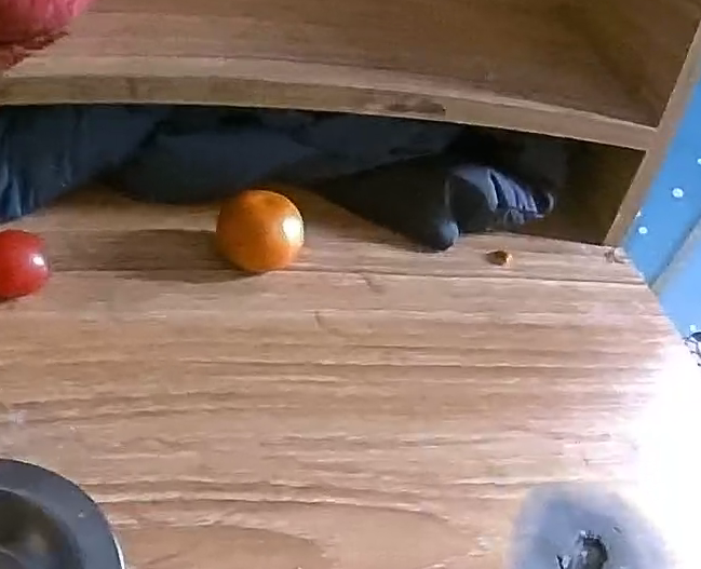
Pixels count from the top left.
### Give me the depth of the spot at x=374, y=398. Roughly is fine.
272 mm, roughly.

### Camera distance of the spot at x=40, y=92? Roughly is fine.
267 mm from the camera.

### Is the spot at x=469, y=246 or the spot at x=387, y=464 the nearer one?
The spot at x=387, y=464 is nearer the lens.

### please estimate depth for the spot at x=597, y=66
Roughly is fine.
374 mm from the camera.

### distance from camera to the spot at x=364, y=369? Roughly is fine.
It's about 282 mm away.

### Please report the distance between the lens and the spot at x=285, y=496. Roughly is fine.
The spot at x=285, y=496 sits about 235 mm away.

